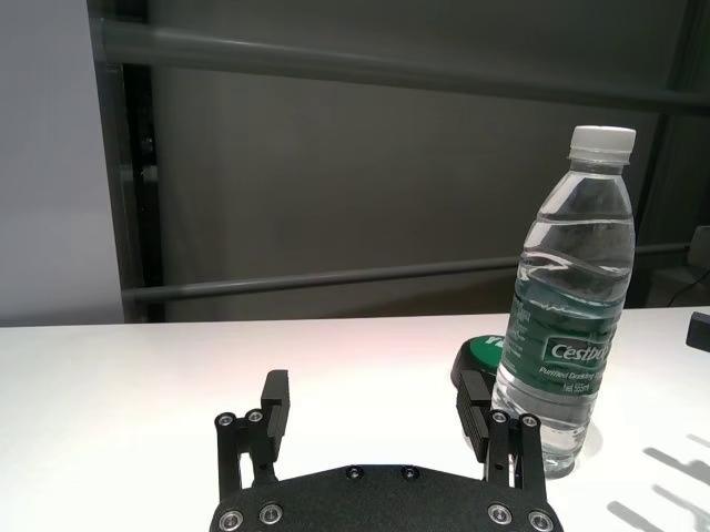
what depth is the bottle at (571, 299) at 25.5 cm
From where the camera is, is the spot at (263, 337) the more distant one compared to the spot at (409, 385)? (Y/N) Y
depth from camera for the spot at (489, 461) 12.9 cm
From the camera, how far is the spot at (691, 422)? 36.3 cm
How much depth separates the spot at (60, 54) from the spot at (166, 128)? 38.7 cm
